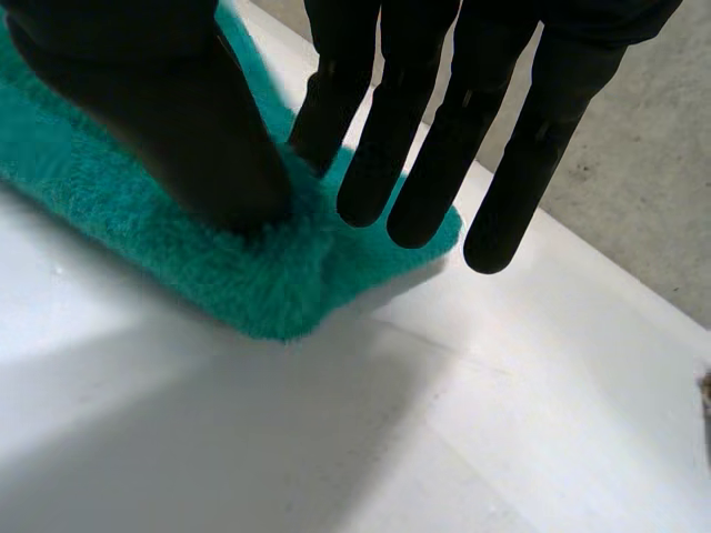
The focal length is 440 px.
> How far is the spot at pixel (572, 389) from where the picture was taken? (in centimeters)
23.5 cm
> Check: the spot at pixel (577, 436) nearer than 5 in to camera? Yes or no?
no
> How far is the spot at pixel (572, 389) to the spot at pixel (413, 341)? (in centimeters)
10.4 cm
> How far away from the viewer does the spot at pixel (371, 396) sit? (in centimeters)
16.0 cm
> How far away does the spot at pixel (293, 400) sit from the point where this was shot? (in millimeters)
145 mm
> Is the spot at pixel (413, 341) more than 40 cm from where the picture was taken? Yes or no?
no
